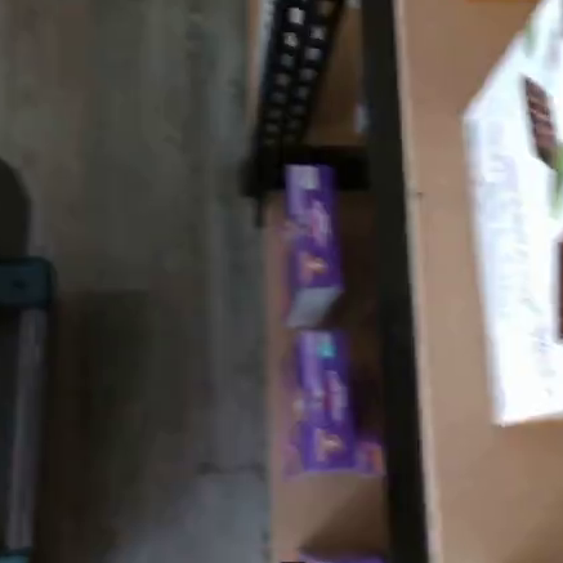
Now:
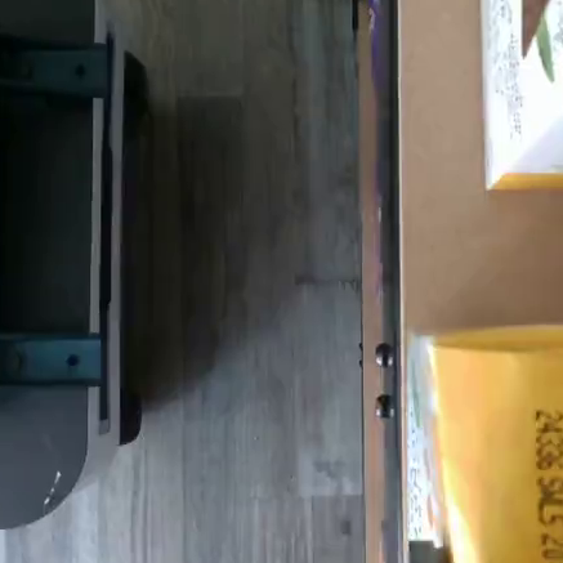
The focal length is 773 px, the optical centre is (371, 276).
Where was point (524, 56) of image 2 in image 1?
[560, 344]
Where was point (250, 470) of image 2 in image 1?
out of view
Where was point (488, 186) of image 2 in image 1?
[501, 424]
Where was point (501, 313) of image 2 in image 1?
[518, 533]
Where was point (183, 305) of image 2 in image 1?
[76, 503]
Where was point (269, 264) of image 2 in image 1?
[170, 455]
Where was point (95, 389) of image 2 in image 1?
out of view
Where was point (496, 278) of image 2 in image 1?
[511, 503]
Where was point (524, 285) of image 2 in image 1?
[534, 507]
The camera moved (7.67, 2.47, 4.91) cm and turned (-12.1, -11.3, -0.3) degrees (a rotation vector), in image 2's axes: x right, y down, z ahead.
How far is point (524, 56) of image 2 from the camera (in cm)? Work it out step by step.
Match in image 1: (560, 344)
Lens distortion: small
With the camera's turn undone = (560, 344) rotated by (12.1, 11.3, 0.3) degrees = (734, 180)
Parallax in x = 734 - 524 = 210 px
Pixels from centre = 734 - 371 = 363 px
Depth = (focal length * move right - pixels from centre * move ahead) / parallax = (773 * 7.67 - 363 * 4.91) / 210 = (5928.91 - 1782.33) / 210 = 4146.58 / 210 = 19.7 cm
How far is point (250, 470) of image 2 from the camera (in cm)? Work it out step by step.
Match in image 1: out of view, so can't triangulate
Depth by eye ≈ 95.6 cm
